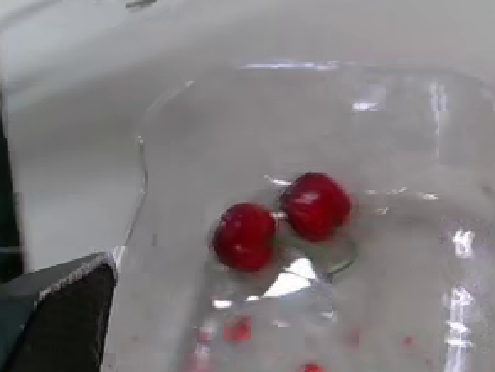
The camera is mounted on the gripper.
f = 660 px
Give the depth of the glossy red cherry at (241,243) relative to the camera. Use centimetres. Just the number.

29.2

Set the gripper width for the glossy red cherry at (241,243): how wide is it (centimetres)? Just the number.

2.7

